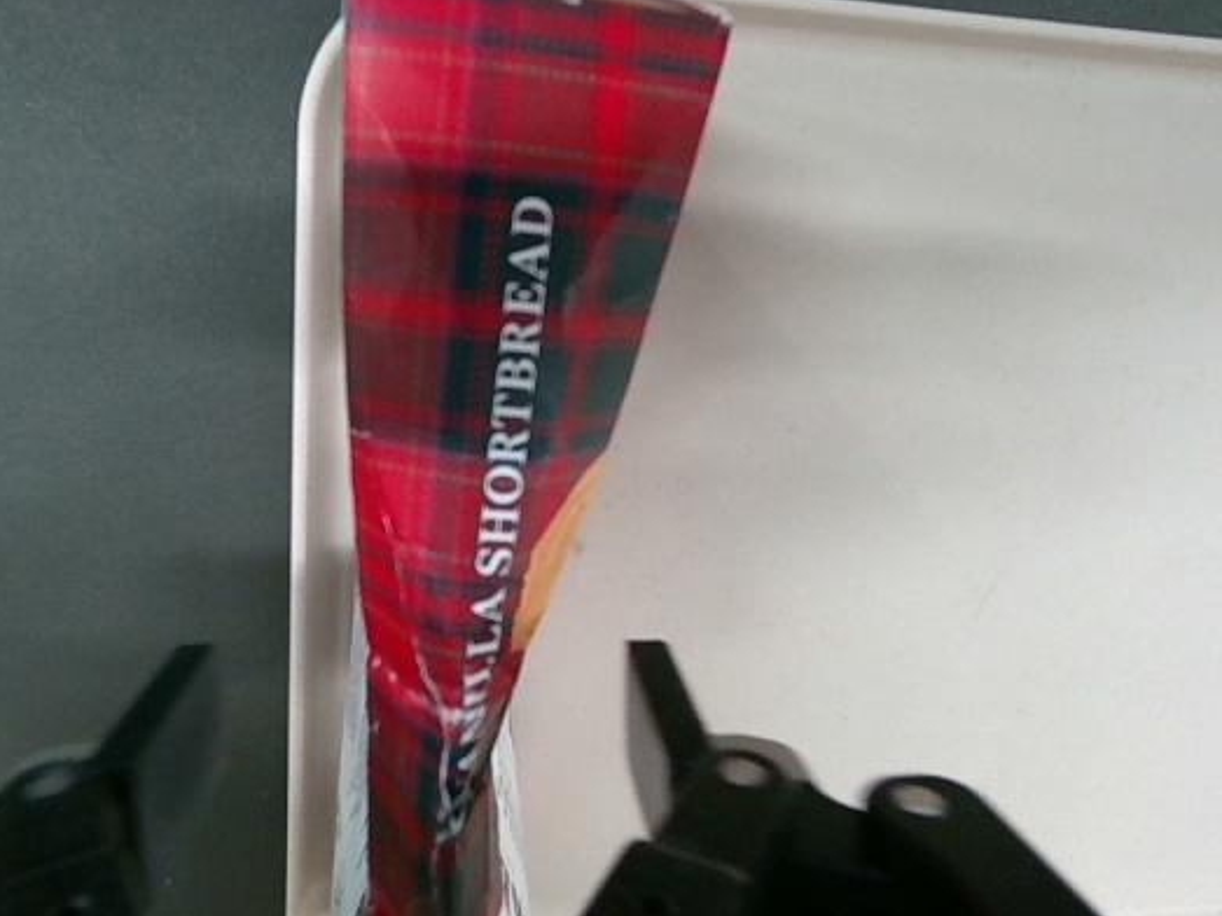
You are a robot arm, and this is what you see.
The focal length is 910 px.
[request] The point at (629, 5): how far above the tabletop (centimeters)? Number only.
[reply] 11.3
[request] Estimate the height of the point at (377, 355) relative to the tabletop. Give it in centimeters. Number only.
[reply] 11.0
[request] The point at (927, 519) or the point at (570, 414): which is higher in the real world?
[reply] point at (570, 414)
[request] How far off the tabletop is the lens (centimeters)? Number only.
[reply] 20.2
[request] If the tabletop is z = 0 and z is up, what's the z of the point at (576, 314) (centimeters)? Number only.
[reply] 11.4
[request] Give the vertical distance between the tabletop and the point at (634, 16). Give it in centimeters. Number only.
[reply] 11.3
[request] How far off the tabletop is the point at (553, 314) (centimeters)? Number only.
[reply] 11.4
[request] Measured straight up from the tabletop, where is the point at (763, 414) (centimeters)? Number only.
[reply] 0.0
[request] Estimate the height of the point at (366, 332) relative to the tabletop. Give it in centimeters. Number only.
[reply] 10.9
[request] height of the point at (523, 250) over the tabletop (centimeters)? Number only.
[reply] 11.5
